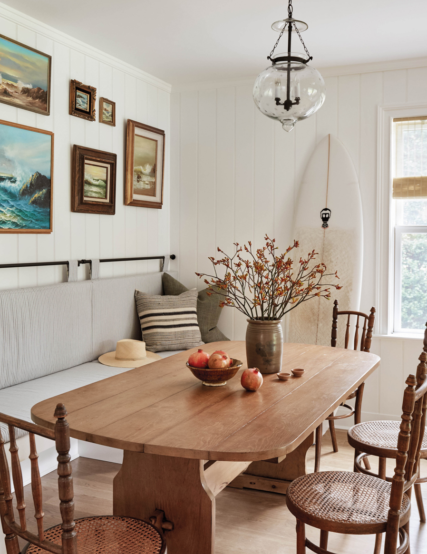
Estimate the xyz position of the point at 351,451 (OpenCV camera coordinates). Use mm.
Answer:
(864, 1094, 3498)

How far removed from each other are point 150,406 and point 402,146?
2.88 metres

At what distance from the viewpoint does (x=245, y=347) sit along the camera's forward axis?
2.82 m

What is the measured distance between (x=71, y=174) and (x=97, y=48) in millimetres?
861

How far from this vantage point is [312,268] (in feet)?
13.0

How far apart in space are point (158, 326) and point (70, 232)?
861mm

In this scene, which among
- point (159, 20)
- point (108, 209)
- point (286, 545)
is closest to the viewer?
point (286, 545)

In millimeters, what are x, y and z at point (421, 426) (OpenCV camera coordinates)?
(665, 480, 1791)

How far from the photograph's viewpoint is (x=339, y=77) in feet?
13.1

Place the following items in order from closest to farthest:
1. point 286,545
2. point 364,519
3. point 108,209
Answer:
point 364,519, point 286,545, point 108,209

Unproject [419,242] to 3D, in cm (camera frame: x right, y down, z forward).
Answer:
(143, -24, 390)

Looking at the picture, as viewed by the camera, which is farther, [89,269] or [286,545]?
[89,269]

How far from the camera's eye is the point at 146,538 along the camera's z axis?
151 cm

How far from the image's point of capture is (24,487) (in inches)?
118

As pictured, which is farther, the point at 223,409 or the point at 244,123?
the point at 244,123

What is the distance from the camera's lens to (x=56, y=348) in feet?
10.5

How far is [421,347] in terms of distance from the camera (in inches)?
150

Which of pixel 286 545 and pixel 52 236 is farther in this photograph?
pixel 52 236

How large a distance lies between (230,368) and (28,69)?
2103 mm

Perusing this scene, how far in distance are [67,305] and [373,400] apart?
2205mm

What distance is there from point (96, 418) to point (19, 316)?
143 centimetres

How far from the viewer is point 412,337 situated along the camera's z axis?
382 cm

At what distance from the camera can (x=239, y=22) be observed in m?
3.16
